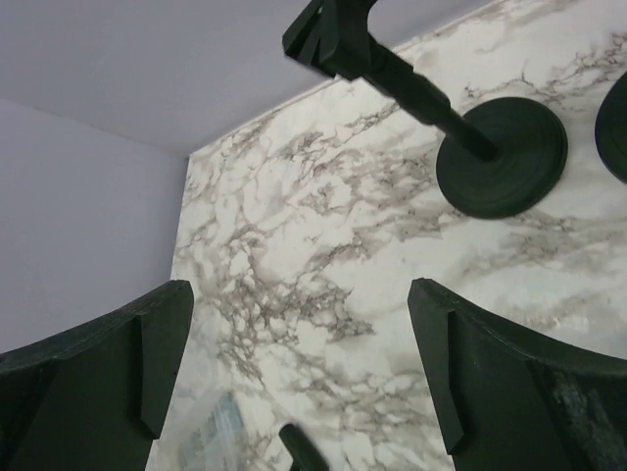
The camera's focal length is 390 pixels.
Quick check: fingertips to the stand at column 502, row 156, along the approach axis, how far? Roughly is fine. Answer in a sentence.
Ignoring sideways offset, the stand at column 502, row 156 is ahead of the fingertips along the gripper's pointing direction by 179 mm.
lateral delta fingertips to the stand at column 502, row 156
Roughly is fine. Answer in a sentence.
The off-center distance of the stand at column 502, row 156 from the gripper centerline is 165 mm right.
